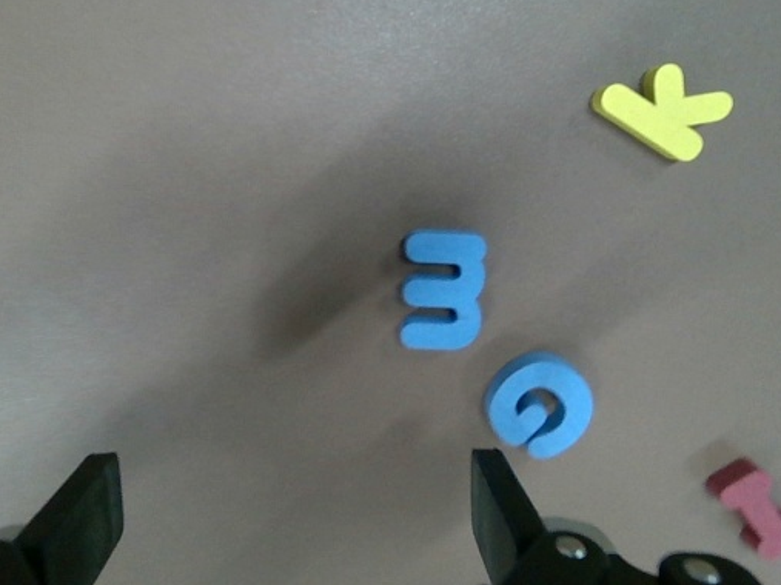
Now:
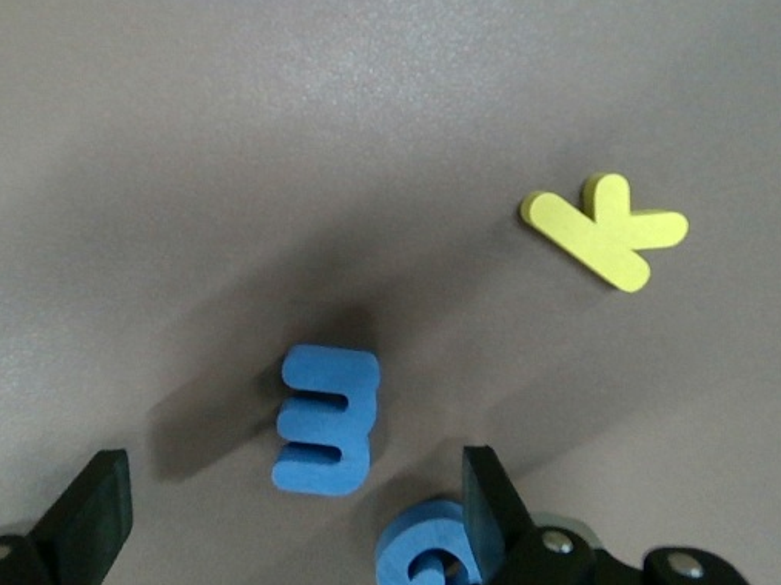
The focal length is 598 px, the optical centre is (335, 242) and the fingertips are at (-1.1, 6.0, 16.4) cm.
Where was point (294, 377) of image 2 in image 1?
[416, 254]
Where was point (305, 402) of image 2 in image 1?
[426, 274]
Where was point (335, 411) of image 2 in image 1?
[450, 279]
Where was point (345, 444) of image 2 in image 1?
[460, 306]
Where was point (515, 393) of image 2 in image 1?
[599, 257]
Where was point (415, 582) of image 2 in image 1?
[521, 417]
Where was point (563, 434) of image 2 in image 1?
[641, 290]
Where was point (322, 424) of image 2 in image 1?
[440, 291]
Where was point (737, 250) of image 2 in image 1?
[774, 120]
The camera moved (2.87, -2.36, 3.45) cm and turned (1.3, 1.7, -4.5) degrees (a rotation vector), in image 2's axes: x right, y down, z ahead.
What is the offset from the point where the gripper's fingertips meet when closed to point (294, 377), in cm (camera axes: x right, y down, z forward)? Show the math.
In image 1: (416, 254)
Lens distortion: small
Corrected for the turn = (416, 254) rotated by (-1.3, -1.7, 4.5) degrees = (396, 273)
Shift in y = 273 - 377 = -104 px
Pixels from centre = 273 - 242 = 31 px
Depth = (focal length * move down - pixels from centre * move ahead) / shift = (598 * (-2.36) - 31 * 3.45) / (-104) = (-1411.28 - 106.95) / (-104) = -1518.23 / (-104) = 14.6 cm
Right of the camera = (x - centre x) * depth / focal length = (294 - 335) * 14.6 / 598 = -1.0 cm
Down from the camera = (y - centre y) * depth / focal length = (377 - 242) * 14.6 / 598 = 3.3 cm
Offset = (right, down, depth) - fingertips = (-1.0, 3.3, 14.6) - (-1.1, 6.0, 16.4) = (0.1, -2.7, -1.8) cm
If I closed now, would that point be between the fingertips? no
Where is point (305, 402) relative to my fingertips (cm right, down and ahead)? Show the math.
In image 1: (426, 274)
Lens distortion: small
Corrected for the turn = (426, 274) rotated by (-1.3, -1.7, 4.5) degrees = (405, 294)
Shift in y = 294 - 402 = -108 px
Pixels from centre = 294 - 242 = 52 px
Depth = (focal length * move down - pixels from centre * move ahead) / shift = (598 * (-2.36) - 52 * 3.45) / (-108) = (-1411.28 - 179.4) / (-108) = -1590.68 / (-108) = 14.7 cm
Right of the camera = (x - centre x) * depth / focal length = (305 - 335) * 14.7 / 598 = -0.7 cm
Down from the camera = (y - centre y) * depth / focal length = (402 - 242) * 14.7 / 598 = 3.9 cm
Offset = (right, down, depth) - fingertips = (-0.7, 3.9, 14.7) - (-1.1, 6.0, 16.4) = (0.4, -2.1, -1.7) cm
If I closed now, would that point be between the fingertips? no
